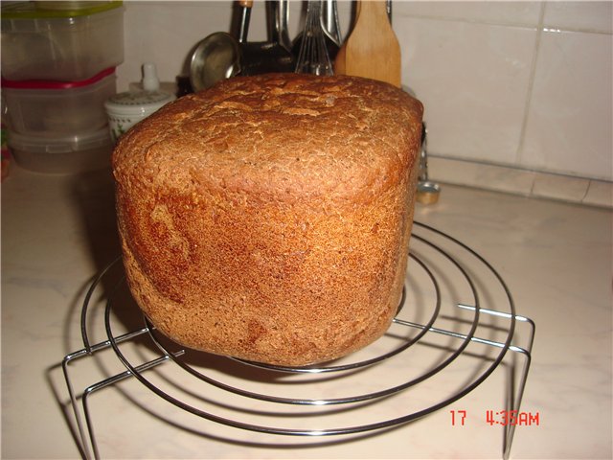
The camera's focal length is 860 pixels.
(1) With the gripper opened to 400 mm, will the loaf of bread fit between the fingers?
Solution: Yes
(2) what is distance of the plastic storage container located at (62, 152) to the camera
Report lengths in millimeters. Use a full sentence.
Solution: The depth at the plastic storage container located at (62, 152) is 776 mm.
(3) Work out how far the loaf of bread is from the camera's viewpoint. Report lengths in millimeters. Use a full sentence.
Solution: The camera sees the loaf of bread at a depth of 439 mm.
